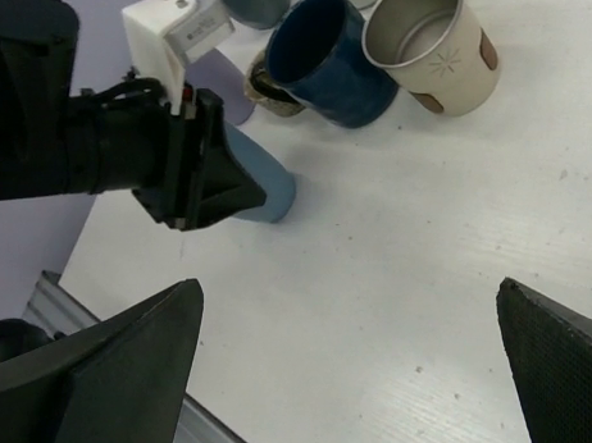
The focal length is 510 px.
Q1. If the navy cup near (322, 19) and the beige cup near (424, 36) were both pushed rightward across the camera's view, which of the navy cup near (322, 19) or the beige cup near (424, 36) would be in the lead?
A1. the beige cup

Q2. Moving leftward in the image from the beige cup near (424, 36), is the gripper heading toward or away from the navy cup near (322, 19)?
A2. toward

